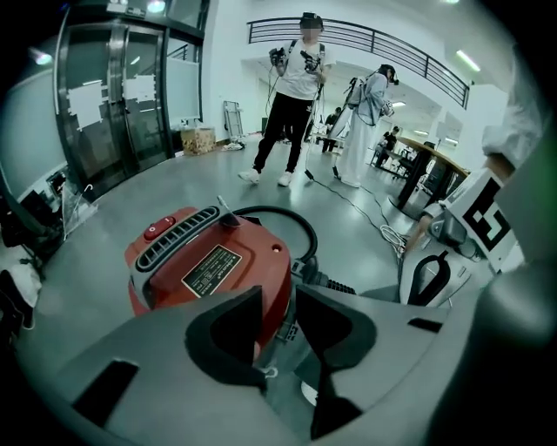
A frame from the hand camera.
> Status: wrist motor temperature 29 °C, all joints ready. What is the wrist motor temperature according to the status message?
29 °C
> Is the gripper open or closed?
Slightly open
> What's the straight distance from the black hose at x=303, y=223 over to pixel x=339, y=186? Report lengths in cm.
The distance is about 93 centimetres.
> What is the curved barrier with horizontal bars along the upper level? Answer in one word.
Railing
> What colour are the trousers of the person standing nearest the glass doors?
The trousers are black.
